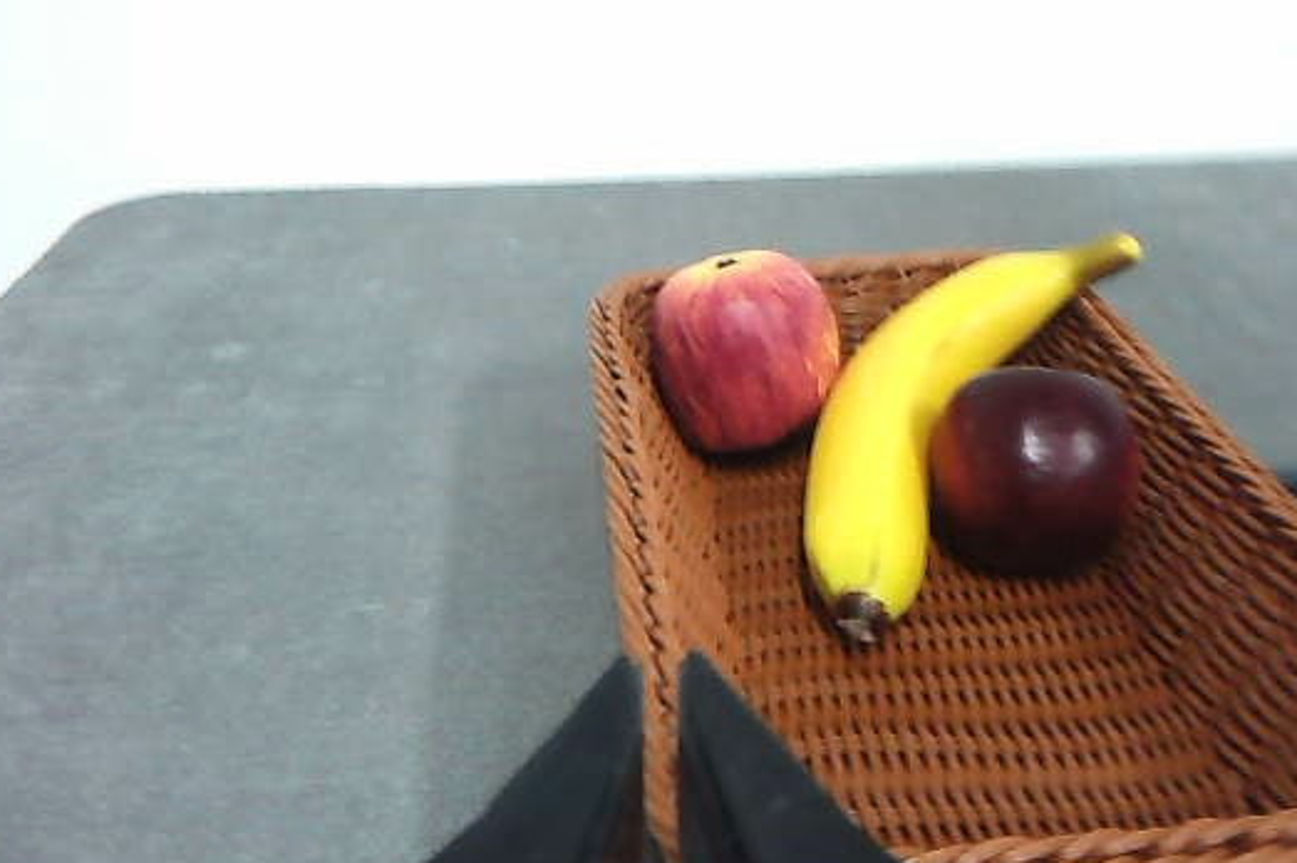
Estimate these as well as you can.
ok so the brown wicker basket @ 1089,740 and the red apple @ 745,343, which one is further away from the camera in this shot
red apple

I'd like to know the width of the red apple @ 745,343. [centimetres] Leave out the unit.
7

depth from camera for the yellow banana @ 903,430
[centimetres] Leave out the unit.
38

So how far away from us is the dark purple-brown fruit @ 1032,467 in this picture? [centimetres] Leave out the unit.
34

